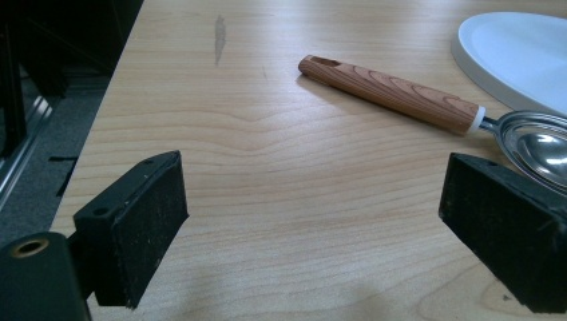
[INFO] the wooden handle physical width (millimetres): 18
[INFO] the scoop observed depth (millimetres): 174
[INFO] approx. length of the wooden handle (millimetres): 120
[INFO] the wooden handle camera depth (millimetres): 177
